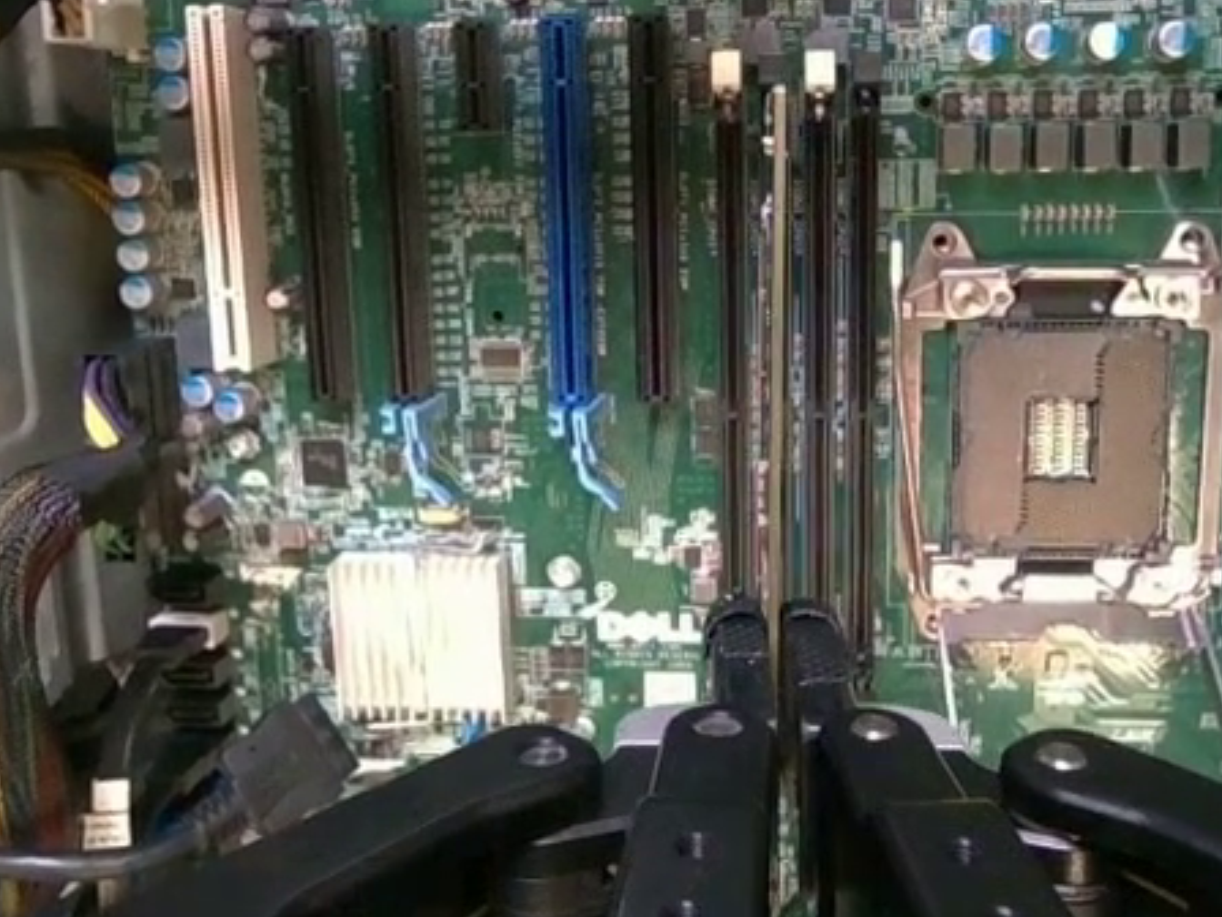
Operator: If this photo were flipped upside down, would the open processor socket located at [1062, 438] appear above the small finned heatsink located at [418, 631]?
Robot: No
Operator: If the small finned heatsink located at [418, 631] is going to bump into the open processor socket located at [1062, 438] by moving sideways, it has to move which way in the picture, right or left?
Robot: Right
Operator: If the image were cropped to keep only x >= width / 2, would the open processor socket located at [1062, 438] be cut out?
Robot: No
